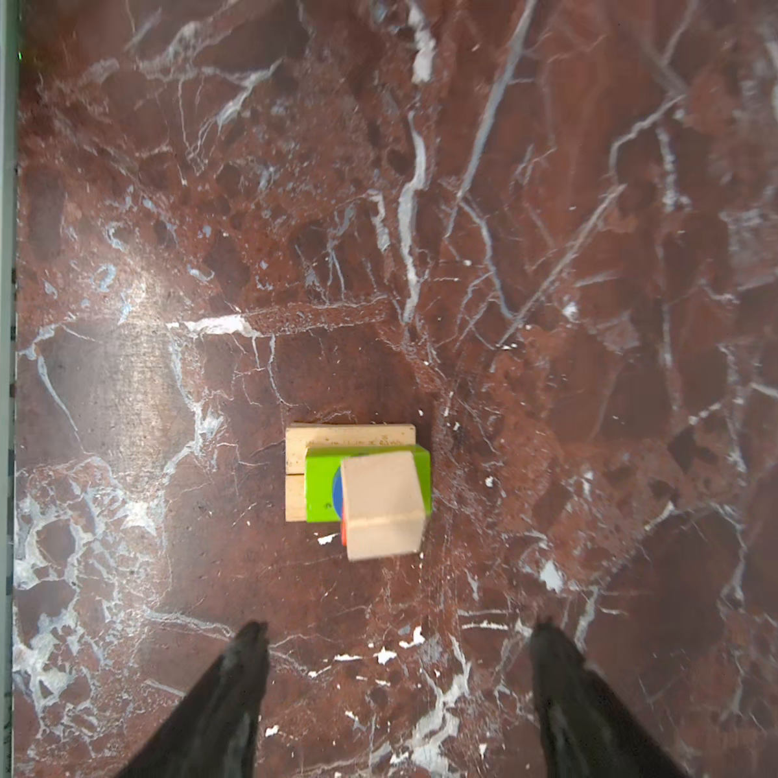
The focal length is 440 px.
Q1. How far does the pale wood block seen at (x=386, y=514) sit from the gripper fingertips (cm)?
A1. 6.8 cm

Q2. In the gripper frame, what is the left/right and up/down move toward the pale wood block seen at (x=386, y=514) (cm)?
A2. left by 0.1 cm and down by 2.3 cm

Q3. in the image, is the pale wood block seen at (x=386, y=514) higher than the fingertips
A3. yes

